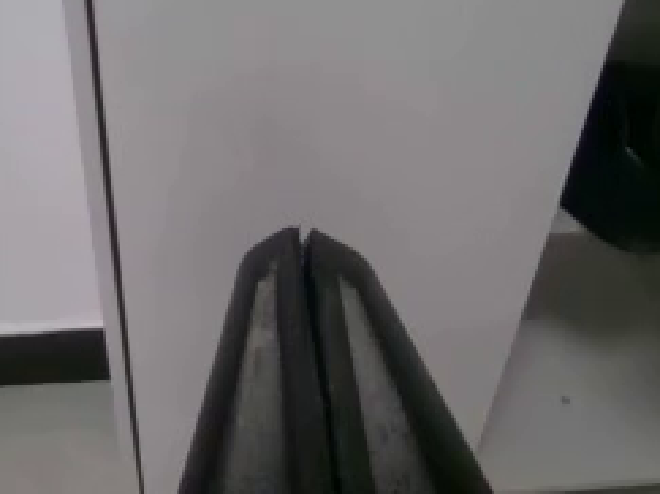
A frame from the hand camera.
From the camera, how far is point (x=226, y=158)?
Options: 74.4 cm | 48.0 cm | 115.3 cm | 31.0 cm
48.0 cm
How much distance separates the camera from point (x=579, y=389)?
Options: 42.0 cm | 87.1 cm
87.1 cm
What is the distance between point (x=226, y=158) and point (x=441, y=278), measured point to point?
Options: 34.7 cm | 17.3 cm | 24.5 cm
17.3 cm
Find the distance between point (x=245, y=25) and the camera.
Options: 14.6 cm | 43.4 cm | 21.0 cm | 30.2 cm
43.4 cm
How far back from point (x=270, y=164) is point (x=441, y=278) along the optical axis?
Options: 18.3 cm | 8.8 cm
8.8 cm
